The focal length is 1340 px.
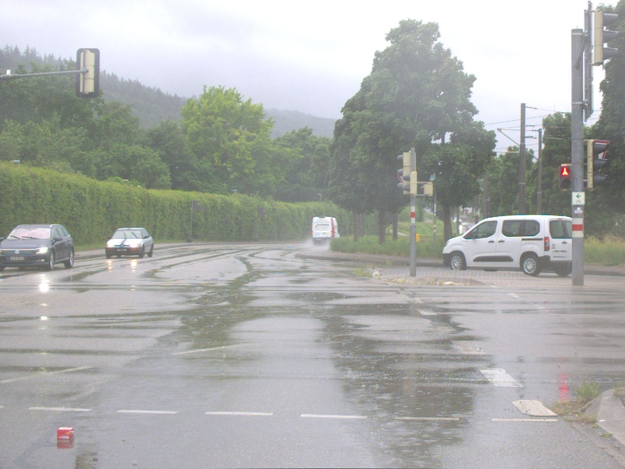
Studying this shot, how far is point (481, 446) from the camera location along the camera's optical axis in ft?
29.1

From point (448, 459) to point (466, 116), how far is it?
44.9 m

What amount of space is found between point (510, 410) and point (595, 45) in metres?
19.7

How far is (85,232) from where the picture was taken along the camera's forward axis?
73486 millimetres

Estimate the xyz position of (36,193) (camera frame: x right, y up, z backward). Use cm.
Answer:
(-1273, 189, -6170)

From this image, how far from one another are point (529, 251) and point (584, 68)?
29.5 feet

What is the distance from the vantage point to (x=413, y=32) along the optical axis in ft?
178

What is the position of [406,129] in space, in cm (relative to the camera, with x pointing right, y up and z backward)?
(371, 410, -5255)

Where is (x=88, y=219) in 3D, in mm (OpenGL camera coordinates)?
(-12360, 817, -74076)

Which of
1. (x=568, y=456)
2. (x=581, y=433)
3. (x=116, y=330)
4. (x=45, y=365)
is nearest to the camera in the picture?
(x=568, y=456)

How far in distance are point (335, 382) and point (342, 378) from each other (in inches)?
22.3

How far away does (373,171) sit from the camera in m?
54.3

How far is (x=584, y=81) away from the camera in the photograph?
31.6m

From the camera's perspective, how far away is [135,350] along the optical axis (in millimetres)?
15065

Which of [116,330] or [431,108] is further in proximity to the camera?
[431,108]

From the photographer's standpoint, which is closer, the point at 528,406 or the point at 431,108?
the point at 528,406

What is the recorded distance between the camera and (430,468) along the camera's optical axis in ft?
26.7

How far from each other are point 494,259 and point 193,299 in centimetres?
1780

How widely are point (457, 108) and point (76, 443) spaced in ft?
146

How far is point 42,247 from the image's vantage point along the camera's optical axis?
41761 millimetres

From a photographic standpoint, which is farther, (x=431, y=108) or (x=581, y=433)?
(x=431, y=108)

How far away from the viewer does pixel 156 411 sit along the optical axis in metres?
10.4

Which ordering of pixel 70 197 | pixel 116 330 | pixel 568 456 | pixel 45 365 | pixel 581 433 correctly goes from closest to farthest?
pixel 568 456, pixel 581 433, pixel 45 365, pixel 116 330, pixel 70 197
